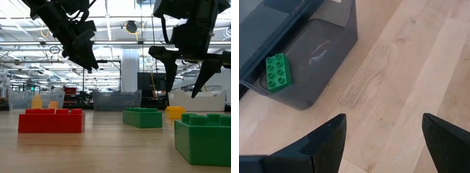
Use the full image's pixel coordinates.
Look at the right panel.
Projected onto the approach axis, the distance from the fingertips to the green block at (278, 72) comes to 163 mm.
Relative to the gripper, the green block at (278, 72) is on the left.
